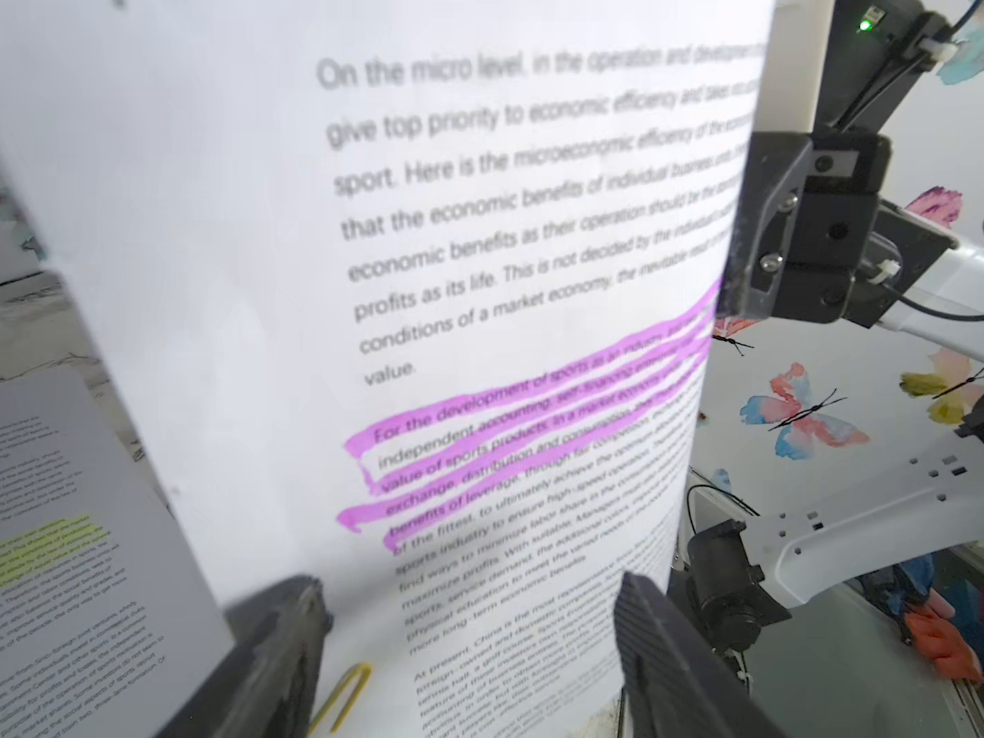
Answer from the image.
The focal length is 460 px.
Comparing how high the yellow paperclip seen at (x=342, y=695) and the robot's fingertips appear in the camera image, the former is lower.
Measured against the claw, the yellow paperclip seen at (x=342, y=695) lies left.
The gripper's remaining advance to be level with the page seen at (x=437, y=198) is 0.7 cm.
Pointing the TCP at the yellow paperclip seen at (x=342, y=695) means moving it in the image down.
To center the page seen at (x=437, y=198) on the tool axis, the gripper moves 0.3 cm to the left and 7.4 cm up.
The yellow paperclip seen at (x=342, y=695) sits 10.8 cm from the camera.
